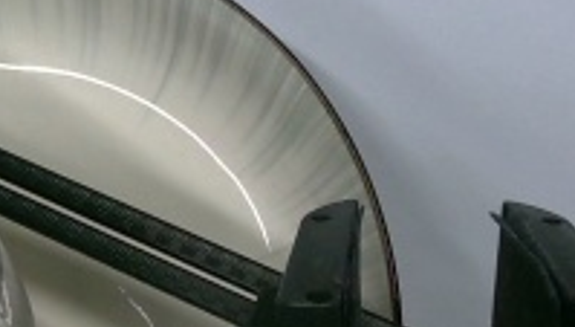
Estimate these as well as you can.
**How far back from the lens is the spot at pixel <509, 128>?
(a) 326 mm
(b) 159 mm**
b

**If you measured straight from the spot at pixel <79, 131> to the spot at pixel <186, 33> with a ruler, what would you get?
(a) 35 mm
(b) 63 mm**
a

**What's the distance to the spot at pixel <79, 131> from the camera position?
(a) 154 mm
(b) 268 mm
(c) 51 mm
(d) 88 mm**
a

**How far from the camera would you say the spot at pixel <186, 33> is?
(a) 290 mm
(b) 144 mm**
b

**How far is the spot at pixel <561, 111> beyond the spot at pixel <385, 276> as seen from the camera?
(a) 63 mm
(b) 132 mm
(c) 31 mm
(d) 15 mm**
a

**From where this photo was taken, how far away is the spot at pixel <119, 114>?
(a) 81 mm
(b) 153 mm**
b

